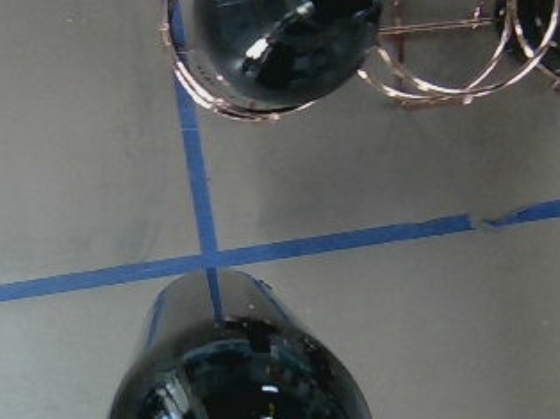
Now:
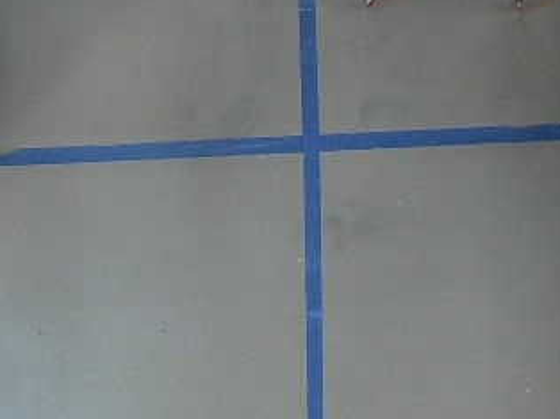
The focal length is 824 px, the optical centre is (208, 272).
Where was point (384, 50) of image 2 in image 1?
[273, 161]
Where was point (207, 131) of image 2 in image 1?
[105, 260]
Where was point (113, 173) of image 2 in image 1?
[14, 312]
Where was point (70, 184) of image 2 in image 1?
out of view
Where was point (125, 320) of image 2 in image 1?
out of view
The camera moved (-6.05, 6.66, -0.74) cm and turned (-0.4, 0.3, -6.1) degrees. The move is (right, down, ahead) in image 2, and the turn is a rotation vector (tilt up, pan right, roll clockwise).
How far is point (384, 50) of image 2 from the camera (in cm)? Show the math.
Match in image 1: (273, 161)
Lens distortion: small
With the camera's turn undone = (273, 161) rotated by (0.4, -0.3, 6.1) degrees = (280, 163)
Disparity in y = 163 - 50 = 113 px
Pixels from centre = 163 - 272 = -109 px
Depth = (focal length * move down - pixels from centre * move ahead) / disparity = (824 * 6.66 - (-109) * (-0.74)) / 113 = (5487.84 - 80.66) / 113 = 5407.18 / 113 = 47.9 cm
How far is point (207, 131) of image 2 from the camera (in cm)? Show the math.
Match in image 1: (105, 260)
Lens distortion: small
With the camera's turn undone = (105, 260) rotated by (0.4, -0.3, 6.1) degrees = (103, 243)
Disparity in y = 243 - 131 = 112 px
Pixels from centre = 243 - 272 = -29 px
Depth = (focal length * move down - pixels from centre * move ahead) / disparity = (824 * 6.66 - (-29) * (-0.74)) / 112 = (5487.84 - 21.46) / 112 = 5466.38 / 112 = 48.8 cm
